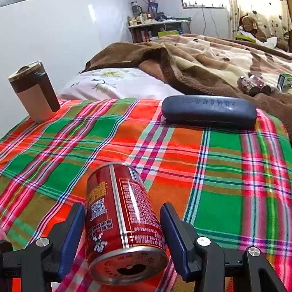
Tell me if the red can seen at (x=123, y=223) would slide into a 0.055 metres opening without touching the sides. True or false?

true

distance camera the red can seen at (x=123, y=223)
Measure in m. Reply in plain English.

Looks like 0.094 metres.

